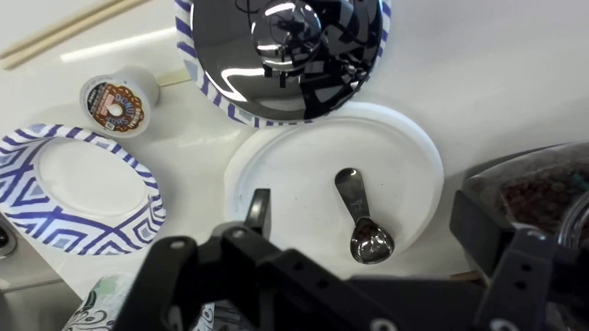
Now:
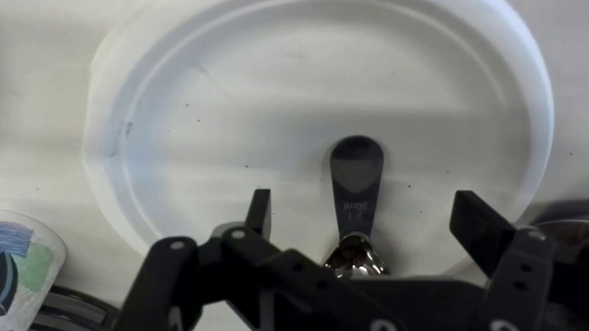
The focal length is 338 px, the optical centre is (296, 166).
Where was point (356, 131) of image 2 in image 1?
[344, 166]
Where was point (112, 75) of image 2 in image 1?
[229, 177]
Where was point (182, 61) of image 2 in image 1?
[255, 162]
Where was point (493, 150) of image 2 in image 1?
[414, 155]
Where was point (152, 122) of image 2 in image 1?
[248, 190]
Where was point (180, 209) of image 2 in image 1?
hidden
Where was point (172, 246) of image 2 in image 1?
on the gripper
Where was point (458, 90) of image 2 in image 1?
[382, 135]
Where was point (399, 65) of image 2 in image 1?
[350, 134]
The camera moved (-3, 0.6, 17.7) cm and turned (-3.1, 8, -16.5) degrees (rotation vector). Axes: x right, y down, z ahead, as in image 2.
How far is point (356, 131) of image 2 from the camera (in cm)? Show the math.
Match in image 1: (344, 166)
Lens distortion: small
Corrected for the turn = (344, 166) rotated by (3.1, -8, 16.5) degrees = (298, 155)
Disparity in x = 298 − 356 = -58 px
Pixels from centre = 298 − 296 = 2 px
Depth = (focal length × move right − pixels from centre × move ahead) ÷ disparity = (338 × (-3) − 2 × 17.7) ÷ (-58) = (-1014 − 35.4) ÷ (-58) = -1049.4 ÷ (-58) = 18.1 cm
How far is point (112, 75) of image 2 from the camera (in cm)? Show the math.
Match in image 1: (229, 177)
Lens distortion: small
Corrected for the turn = (229, 177) rotated by (3.1, -8, 16.5) degrees = (181, 132)
Disparity in x = 181 − 112 = 69 px
Pixels from centre = 181 − 296 = -115 px
Depth = (focal length × move right − pixels from centre × move ahead) ÷ disparity = (338 × (-3) − (-115) × 17.7) ÷ 69 = (-1014 − (-2035.5)) ÷ 69 = 1021.5 ÷ 69 = 14.8 cm
